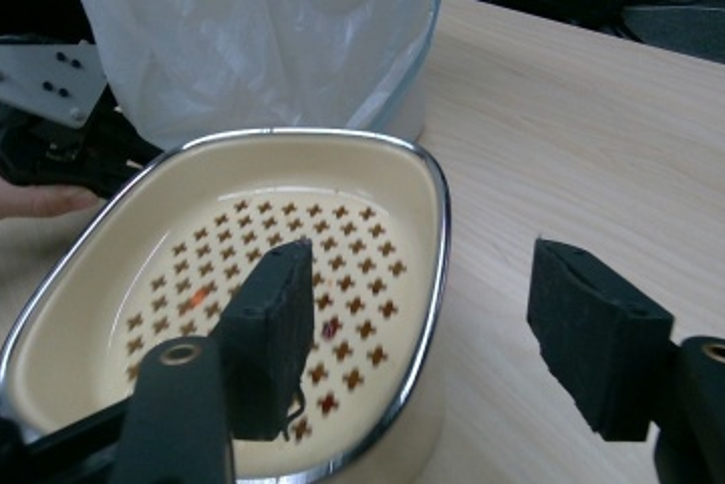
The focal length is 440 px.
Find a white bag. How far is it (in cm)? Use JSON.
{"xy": [220, 65], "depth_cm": 22.8}
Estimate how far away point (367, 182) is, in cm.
19.3
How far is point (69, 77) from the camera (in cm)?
24.0
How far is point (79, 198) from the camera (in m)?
0.286
